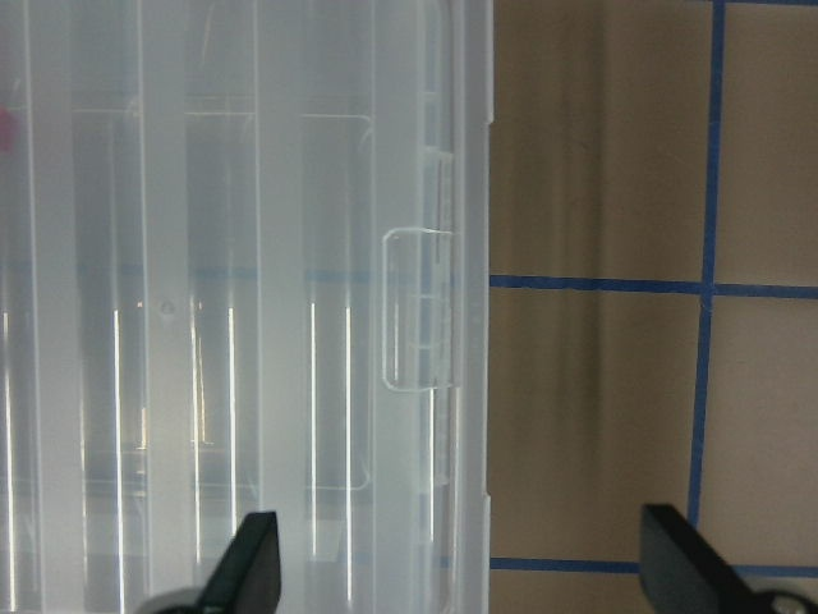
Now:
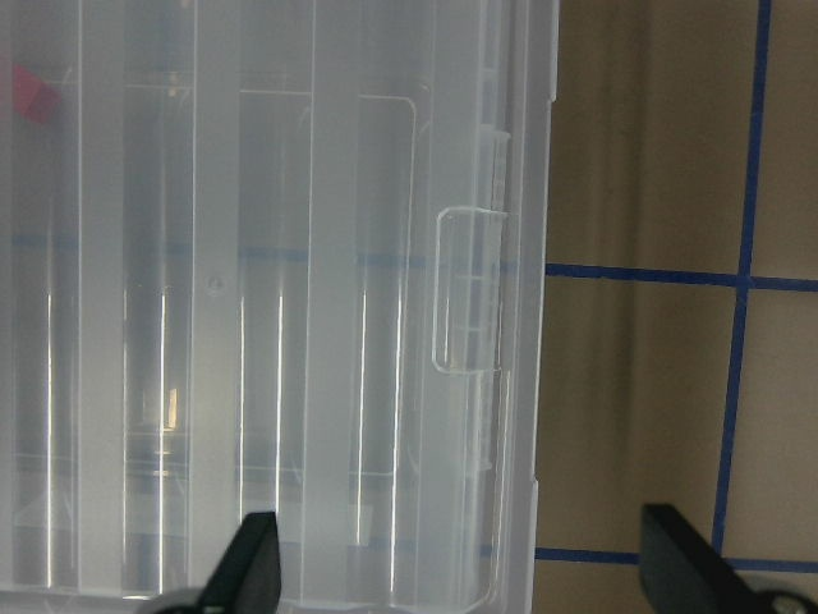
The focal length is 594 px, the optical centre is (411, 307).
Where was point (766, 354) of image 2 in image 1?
[732, 361]
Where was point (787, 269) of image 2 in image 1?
[752, 275]
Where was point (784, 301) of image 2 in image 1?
[749, 307]
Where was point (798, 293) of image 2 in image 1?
[763, 299]
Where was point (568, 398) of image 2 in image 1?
[535, 409]
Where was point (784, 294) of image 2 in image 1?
[749, 301]
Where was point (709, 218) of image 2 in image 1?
[672, 226]
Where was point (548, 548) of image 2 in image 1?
[519, 558]
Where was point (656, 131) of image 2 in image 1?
[616, 140]
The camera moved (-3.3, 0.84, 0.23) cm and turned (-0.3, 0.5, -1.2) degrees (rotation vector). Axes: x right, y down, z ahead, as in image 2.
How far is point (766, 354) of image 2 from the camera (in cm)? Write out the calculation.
In image 1: (732, 361)
Lens distortion: small
Without the rotation = (732, 361) rotated by (0.3, -0.5, 1.2) degrees = (724, 364)
Parallax in x = 724 - 766 = -42 px
Pixels from centre = 724 - 411 = 313 px
Depth = (focal length * move right - pixels from centre * move ahead) / parallax = (594 * (-3.3) - 313 * 0.23) / (-42) = (-1960.2 - 71.99) / (-42) = -2032.19 / (-42) = 48.4 cm
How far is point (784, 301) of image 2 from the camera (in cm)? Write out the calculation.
In image 1: (749, 307)
Lens distortion: small
Without the rotation = (749, 307) rotated by (0.3, -0.5, 1.2) degrees = (742, 311)
Parallax in x = 742 - 784 = -42 px
Pixels from centre = 742 - 411 = 331 px
Depth = (focal length * move right - pixels from centre * move ahead) / parallax = (594 * (-3.3) - 331 * 0.23) / (-42) = (-1960.2 - 76.13) / (-42) = -2036.33 / (-42) = 48.5 cm
